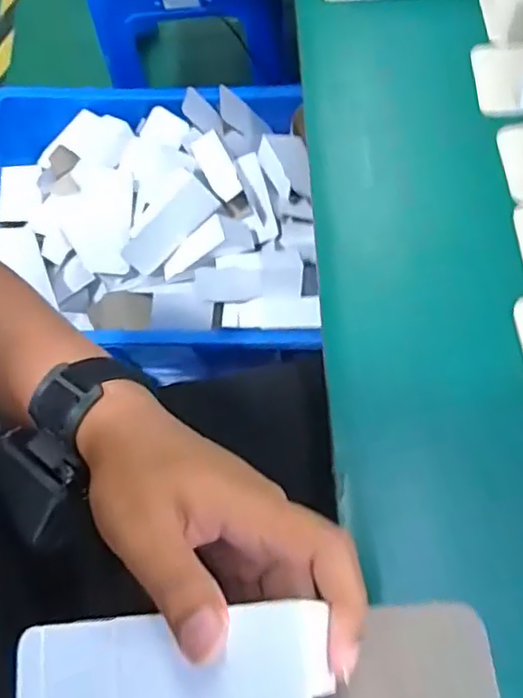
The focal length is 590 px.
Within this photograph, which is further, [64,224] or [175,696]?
[64,224]

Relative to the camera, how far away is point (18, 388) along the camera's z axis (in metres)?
0.327

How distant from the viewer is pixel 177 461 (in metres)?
0.273

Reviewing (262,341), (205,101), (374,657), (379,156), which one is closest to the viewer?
(374,657)

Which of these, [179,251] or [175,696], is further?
[179,251]

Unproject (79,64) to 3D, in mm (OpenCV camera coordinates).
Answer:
(-488, -777, 1534)

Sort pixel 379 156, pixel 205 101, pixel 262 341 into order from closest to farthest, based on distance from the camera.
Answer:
pixel 379 156, pixel 262 341, pixel 205 101

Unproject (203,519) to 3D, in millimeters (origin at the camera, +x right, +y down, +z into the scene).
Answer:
(-23, 68, 258)

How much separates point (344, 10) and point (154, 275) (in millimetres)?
466

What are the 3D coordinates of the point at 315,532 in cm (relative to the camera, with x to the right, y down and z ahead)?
(2.2, 7.1, 24.7)

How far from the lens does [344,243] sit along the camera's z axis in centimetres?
41.9

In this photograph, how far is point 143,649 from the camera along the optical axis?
0.848 feet

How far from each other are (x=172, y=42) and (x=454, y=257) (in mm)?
1260

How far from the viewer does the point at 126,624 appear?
0.262 meters

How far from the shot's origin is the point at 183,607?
23.4cm

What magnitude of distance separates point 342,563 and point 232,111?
2.532 ft

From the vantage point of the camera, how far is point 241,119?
86.8cm

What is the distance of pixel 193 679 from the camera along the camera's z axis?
0.797ft

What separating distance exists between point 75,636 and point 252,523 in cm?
9.3

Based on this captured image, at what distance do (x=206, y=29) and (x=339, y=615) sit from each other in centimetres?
144.2

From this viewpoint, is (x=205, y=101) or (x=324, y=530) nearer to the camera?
(x=324, y=530)

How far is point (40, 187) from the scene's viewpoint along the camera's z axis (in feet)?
2.985

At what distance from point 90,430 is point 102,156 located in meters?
0.668
